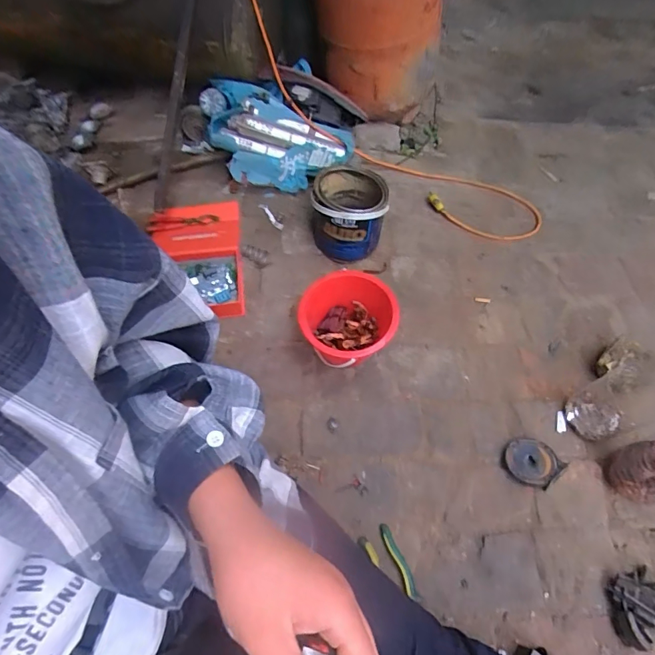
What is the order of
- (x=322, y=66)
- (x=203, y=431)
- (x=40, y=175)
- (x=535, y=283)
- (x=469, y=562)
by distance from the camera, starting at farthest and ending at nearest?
1. (x=322, y=66)
2. (x=535, y=283)
3. (x=469, y=562)
4. (x=203, y=431)
5. (x=40, y=175)

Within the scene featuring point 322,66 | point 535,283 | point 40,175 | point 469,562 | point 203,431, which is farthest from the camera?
point 322,66

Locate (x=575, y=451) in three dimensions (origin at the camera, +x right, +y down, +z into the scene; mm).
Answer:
(451, 226, 793)

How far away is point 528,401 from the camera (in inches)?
32.95

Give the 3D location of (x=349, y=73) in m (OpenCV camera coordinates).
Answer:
(0.059, -0.677, 1.161)

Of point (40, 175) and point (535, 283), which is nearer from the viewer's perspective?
point (40, 175)

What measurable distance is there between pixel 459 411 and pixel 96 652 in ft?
2.195

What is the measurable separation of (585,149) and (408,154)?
443 mm

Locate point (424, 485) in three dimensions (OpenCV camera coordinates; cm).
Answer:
(17.2, 28.0, 77.5)

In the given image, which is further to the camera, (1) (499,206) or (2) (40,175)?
(1) (499,206)

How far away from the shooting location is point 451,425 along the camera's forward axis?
2.691 ft

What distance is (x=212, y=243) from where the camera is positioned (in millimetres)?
1027

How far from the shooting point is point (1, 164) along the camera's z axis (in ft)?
0.658

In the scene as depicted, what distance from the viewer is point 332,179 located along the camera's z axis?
1.024 meters

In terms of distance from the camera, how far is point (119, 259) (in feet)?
0.863

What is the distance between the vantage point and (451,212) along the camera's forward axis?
1111 millimetres

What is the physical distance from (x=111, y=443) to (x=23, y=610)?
5.29 inches

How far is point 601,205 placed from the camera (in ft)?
3.532

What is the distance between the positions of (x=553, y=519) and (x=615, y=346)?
35.7 cm

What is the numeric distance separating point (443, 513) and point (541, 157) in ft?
2.967

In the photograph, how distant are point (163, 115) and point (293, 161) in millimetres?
403

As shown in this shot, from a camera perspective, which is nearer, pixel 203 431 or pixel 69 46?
pixel 203 431

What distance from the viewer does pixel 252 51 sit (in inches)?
41.70
